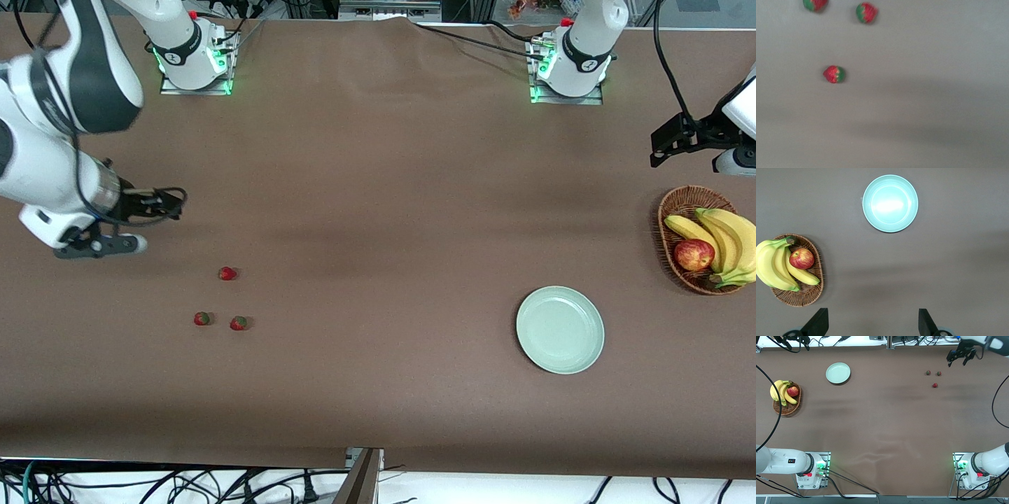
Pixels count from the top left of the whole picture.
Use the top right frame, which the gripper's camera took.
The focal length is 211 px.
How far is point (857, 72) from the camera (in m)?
0.39
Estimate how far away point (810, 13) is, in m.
0.36
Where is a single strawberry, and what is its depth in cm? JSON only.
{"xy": [835, 74], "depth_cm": 36.6}
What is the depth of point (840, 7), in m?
0.35
